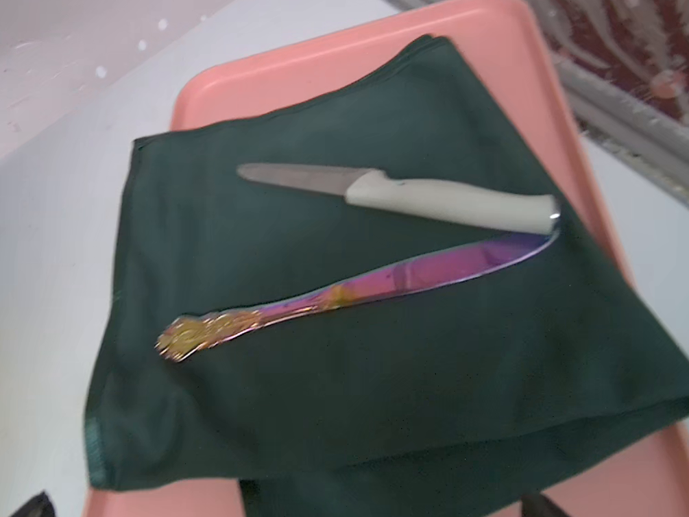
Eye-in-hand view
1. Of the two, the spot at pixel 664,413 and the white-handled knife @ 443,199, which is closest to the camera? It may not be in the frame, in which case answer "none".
The spot at pixel 664,413.
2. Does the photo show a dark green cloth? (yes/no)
Yes.
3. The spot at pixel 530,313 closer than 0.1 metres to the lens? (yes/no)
No.
